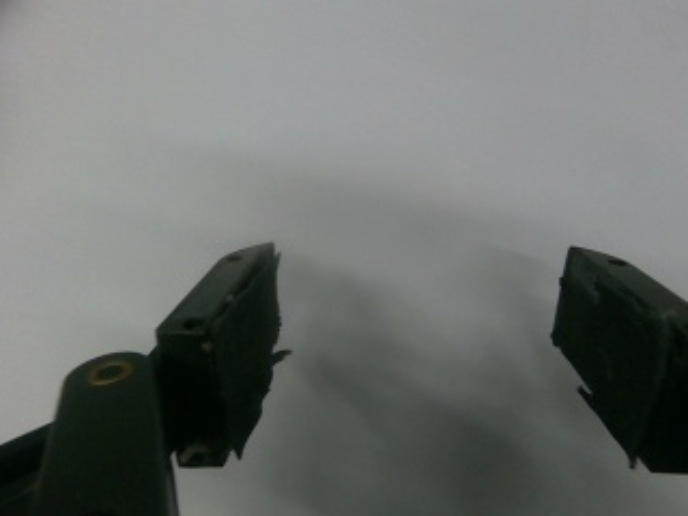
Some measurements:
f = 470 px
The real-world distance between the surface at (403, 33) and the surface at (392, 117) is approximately 0.040 metres.
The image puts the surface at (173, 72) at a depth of 0.163 metres.
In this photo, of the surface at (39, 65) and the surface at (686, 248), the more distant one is the surface at (39, 65).
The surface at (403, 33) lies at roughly 0.168 metres from the camera.
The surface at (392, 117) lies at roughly 0.151 metres from the camera.
